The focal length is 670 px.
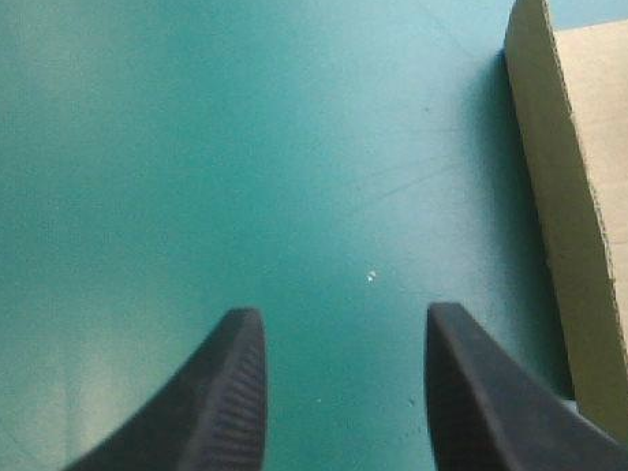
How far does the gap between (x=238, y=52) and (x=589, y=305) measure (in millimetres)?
209

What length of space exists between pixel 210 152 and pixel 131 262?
0.224 ft

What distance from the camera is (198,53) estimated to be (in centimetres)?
35.1

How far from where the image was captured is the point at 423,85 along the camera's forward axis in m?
0.338

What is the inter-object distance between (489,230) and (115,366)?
0.195 m

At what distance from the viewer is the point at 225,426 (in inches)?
3.58

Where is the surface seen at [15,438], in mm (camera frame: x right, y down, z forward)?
(-144, 98, 346)

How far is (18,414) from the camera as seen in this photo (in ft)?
1.136

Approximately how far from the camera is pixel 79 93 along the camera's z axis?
35.5cm

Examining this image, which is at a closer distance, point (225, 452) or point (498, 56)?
point (225, 452)

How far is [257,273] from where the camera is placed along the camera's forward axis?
13.39 inches

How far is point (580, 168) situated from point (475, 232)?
8.6 cm

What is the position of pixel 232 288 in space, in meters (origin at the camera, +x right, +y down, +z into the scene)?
(-0.040, 0.026, 0.341)

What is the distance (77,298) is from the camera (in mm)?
348

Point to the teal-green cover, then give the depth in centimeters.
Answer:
(111, 88), 35.4 centimeters

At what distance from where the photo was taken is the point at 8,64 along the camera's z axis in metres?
0.360

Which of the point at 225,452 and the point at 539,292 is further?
the point at 539,292
